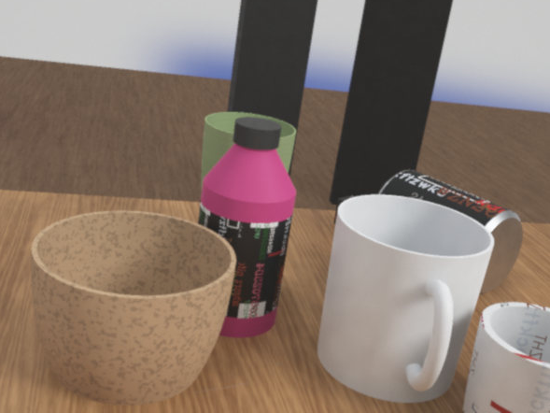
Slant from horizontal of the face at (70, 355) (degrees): 79
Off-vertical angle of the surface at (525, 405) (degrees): 3
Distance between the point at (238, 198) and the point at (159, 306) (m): 0.104
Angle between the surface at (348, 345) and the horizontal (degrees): 88
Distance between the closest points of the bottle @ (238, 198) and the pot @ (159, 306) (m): 0.005
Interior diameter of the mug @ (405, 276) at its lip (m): 0.093
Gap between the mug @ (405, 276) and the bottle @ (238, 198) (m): 0.031
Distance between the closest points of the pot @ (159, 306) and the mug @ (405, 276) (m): 0.063
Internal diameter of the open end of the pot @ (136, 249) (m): 0.109
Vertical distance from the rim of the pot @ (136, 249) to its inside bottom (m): 0.071
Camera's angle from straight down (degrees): 69
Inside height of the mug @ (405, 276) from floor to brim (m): 0.096
